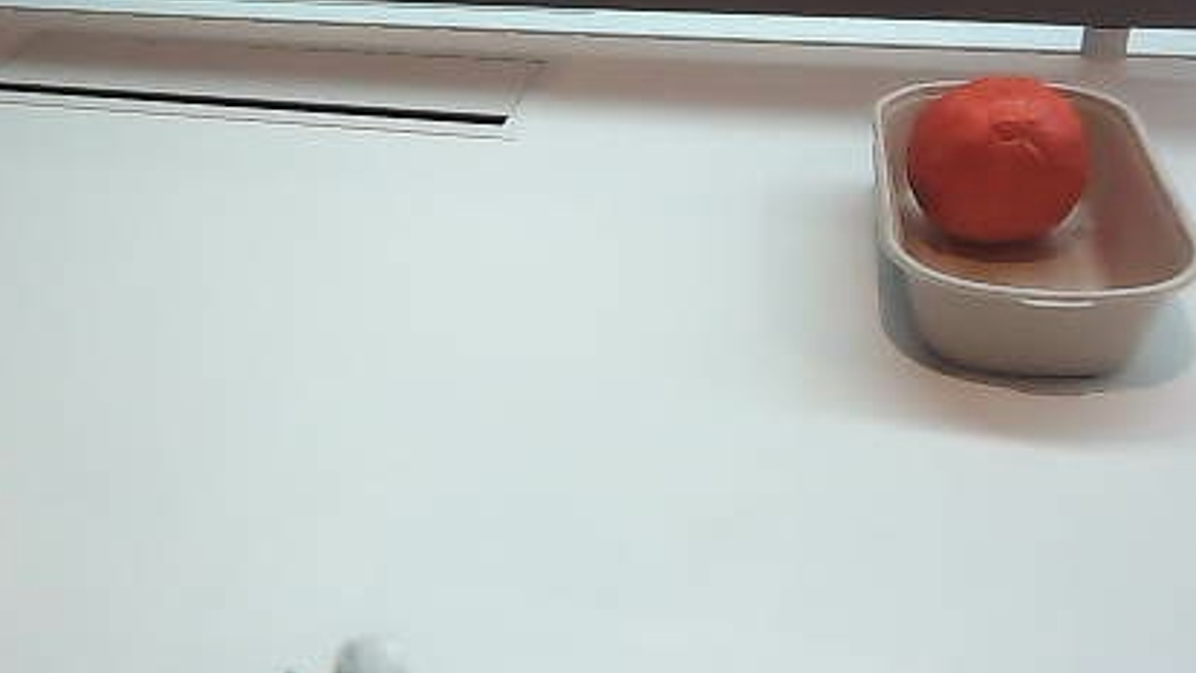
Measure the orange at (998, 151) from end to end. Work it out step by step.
Physical size ≈ 7.1 cm
Edge pixels: (998, 76), (998, 241)
Size in the image = 241 − 76 = 165 px
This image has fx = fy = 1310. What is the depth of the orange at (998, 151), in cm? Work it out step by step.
Depth = focal length × physical size ÷ size in the image = 1310 × 7.1 ÷ 165 = 56.4 cm
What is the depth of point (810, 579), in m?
0.428
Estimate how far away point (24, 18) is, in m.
0.975
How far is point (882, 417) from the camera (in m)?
0.495
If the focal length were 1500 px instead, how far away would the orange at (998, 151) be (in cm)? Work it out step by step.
Depth = focal length × physical size ÷ size in the image = 1500 × 7.1 ÷ 165 = 64.5 cm
